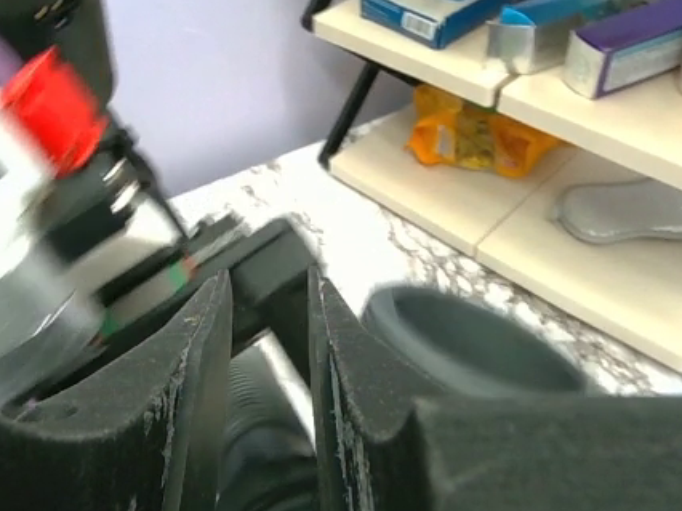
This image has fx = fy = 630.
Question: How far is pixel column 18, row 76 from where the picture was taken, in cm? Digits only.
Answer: 10.8

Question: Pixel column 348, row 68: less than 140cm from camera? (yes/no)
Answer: Yes

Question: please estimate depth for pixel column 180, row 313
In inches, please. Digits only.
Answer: 4.6

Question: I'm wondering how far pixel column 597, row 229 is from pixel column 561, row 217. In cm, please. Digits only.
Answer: 4.2

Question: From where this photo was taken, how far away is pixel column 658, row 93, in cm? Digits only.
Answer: 54.0

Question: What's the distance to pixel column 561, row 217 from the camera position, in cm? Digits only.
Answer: 72.3

